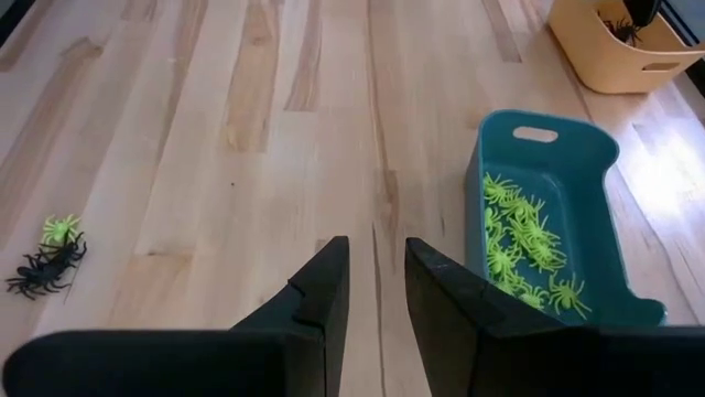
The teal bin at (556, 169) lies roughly 25 centimetres from the fingertips.
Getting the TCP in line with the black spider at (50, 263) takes 22 centimetres left and 7 centimetres down.
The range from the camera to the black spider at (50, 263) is 25 centimetres.
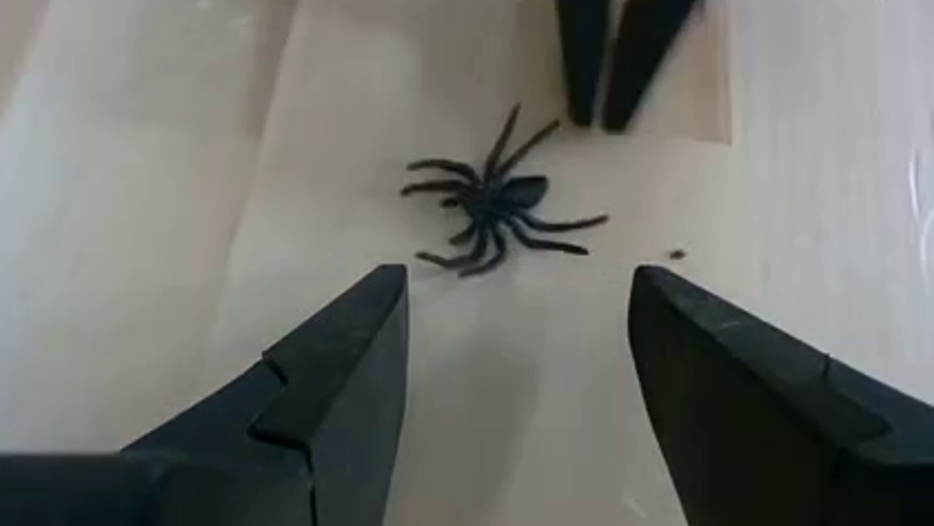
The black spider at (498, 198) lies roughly 3 centimetres from the fingertips.
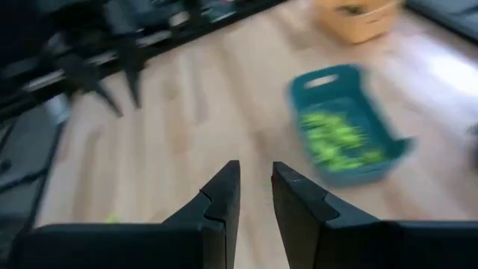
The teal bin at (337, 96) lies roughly 29 centimetres from the fingertips.
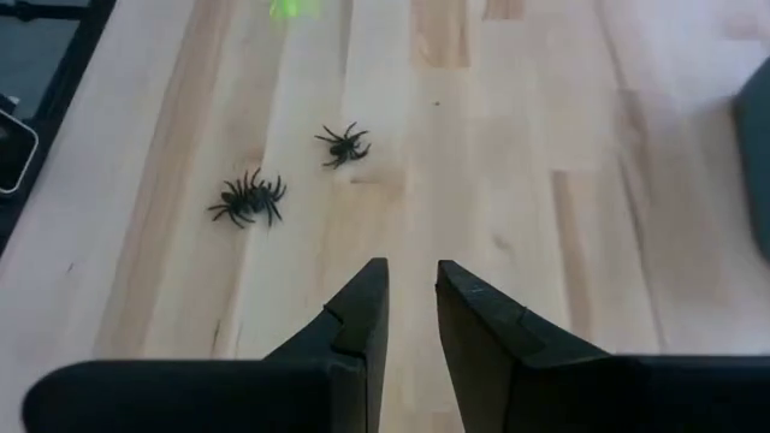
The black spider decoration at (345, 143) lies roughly 16 centimetres from the fingertips.
